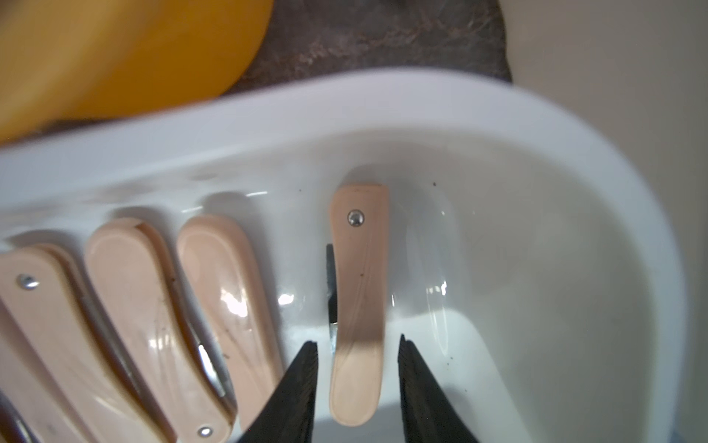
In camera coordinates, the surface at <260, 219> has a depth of 86 mm.
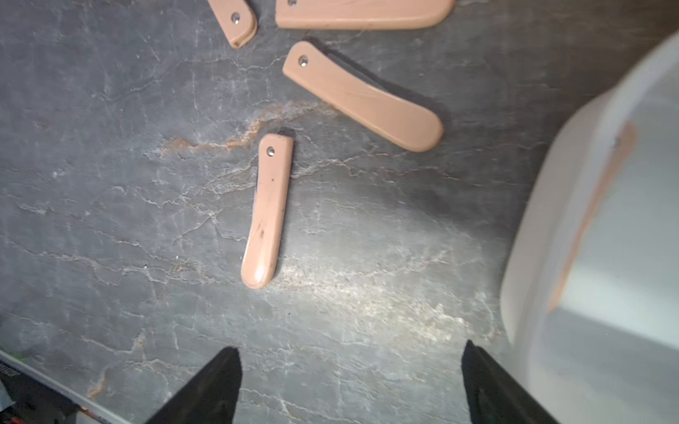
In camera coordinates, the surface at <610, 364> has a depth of 147 mm.
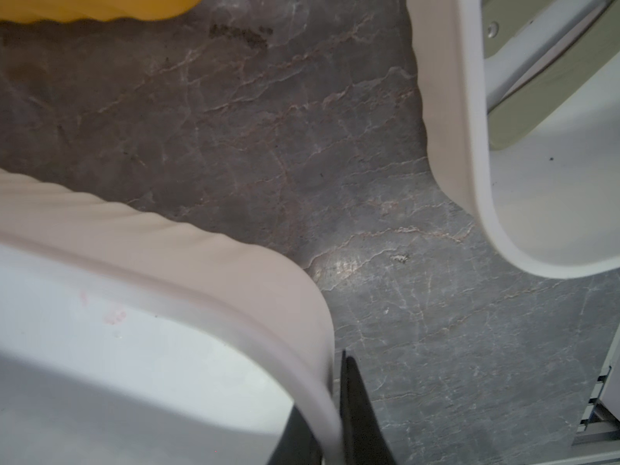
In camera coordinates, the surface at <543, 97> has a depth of 129 mm.
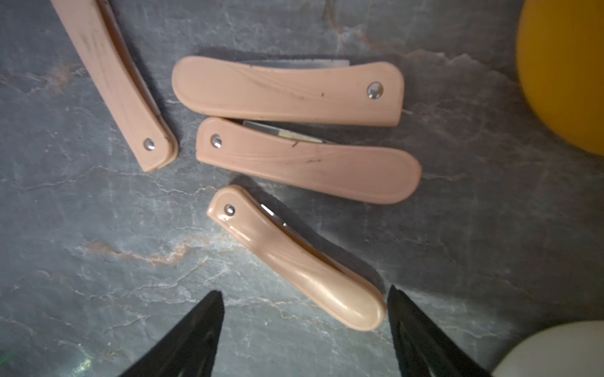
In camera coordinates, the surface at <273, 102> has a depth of 87 mm.
